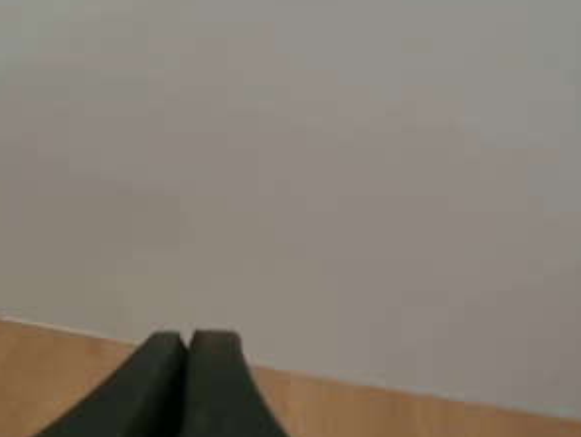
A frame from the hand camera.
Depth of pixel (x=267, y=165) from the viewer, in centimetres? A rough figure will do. 47 centimetres
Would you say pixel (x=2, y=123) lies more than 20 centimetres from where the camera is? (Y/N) Y
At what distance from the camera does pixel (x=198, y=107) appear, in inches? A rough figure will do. 18 inches
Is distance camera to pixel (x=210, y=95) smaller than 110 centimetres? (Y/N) Y
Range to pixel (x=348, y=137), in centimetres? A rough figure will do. 46 centimetres
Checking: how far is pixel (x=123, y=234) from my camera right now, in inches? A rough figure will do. 20 inches
